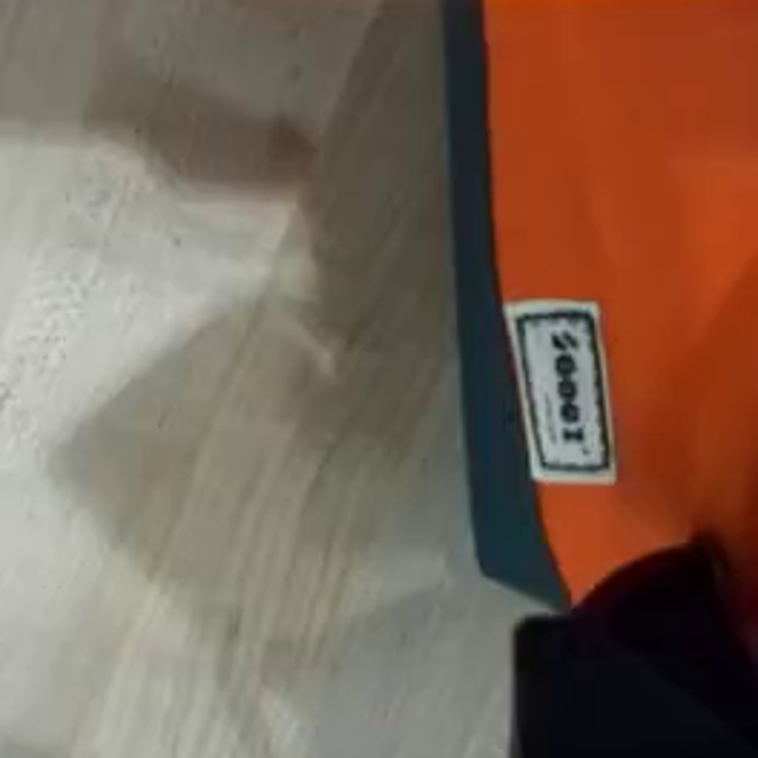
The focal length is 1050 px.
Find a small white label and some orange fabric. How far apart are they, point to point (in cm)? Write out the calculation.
Small white label: at (555, 334), depth ≈ 19.7 cm
Orange fabric: at (704, 133), depth ≈ 17.2 cm
Offset in the image plane ≈ 3.7 cm
Depth offset = 19.7 − 17.2 = 2.5 cm
Straight-line distance = √(offset in the image plane² + depth offset²) = √(3.7² + 2.5²) = 4.5 cm
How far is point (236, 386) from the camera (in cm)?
24.0
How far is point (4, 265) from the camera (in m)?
0.22
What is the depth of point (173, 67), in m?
0.22
